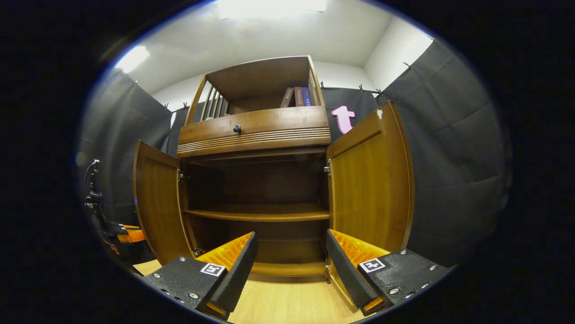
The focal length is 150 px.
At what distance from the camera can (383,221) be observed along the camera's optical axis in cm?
16.6

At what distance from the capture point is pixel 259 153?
1.425 ft

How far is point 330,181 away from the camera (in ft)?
1.353

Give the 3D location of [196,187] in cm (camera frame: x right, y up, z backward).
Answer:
(-43.3, -11.8, -57.5)

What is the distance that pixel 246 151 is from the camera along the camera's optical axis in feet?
1.432

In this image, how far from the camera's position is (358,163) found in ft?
0.804

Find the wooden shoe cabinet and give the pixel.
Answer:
(256, 129)

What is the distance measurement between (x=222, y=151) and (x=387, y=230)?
0.478 meters

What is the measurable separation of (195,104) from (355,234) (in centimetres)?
83.6

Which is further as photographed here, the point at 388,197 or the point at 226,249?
the point at 388,197

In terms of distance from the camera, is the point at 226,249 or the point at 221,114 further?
the point at 221,114

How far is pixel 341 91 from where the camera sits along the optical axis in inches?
43.93

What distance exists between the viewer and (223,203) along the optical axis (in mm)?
774

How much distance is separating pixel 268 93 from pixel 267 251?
117.3 cm

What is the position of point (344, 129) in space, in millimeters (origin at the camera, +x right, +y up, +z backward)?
(428, 308, -1014)

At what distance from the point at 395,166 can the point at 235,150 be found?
413mm

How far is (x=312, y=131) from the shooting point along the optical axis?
1.354 ft

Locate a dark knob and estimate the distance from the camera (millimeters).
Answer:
(236,129), 423 millimeters

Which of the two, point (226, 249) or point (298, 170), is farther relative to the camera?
point (298, 170)
